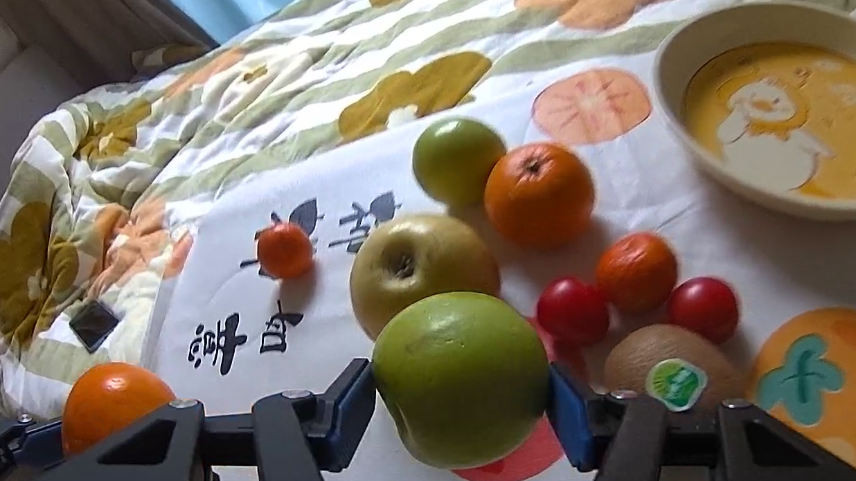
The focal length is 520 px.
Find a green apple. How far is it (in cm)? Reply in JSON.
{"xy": [459, 378], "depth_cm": 11.8}
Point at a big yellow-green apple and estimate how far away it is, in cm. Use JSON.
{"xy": [422, 264], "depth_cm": 22.8}
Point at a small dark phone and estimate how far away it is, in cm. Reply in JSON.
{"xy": [94, 324], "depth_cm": 73.0}
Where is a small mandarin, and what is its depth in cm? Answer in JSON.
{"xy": [286, 252], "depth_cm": 32.1}
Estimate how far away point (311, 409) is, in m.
0.10
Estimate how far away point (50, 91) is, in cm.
120.5
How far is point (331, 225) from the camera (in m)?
0.36
